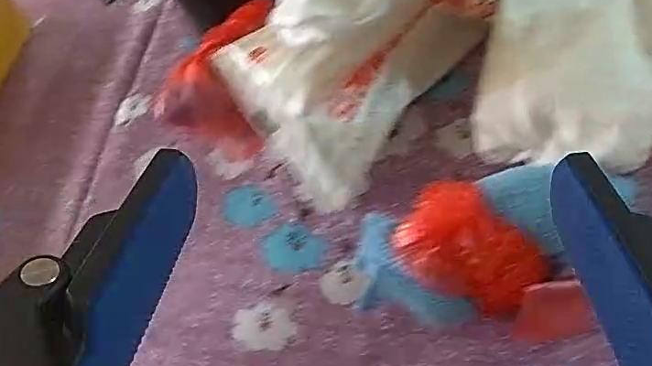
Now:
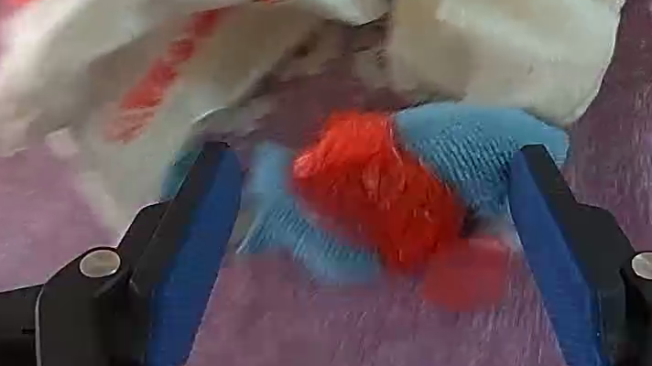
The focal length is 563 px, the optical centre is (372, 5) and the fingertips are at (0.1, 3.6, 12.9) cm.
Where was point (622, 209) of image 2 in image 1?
out of view
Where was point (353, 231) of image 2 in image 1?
[452, 285]
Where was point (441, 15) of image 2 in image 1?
[519, 87]
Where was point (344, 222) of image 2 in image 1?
[444, 278]
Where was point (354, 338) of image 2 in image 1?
out of view
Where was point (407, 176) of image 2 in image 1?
[496, 233]
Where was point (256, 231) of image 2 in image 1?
[368, 292]
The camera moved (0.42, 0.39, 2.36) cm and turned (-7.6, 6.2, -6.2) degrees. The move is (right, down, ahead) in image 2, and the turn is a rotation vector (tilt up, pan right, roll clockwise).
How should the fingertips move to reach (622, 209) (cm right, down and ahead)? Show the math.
Same point in image 1: out of view, so can't triangulate
Depth ≈ 13.3 cm
Right of the camera ≈ 6.7 cm
Down from the camera ≈ 5.4 cm
Offset = (right, down, depth) - fingertips = (6.7, 5.4, 13.3) - (0.1, 3.6, 12.9) = (6.6, 1.8, 0.4) cm
Between the fingers? no
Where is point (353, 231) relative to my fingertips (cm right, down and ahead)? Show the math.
Same point in image 1: (452, 285)
Lens distortion: too large to triangulate
Depth ≈ 11.8 cm
Right of the camera ≈ -0.4 cm
Down from the camera ≈ 5.0 cm
Offset = (right, down, depth) - fingertips = (-0.4, 5.0, 11.8) - (0.1, 3.6, 12.9) = (-0.5, 1.4, -1.1) cm
Between the fingers? maybe
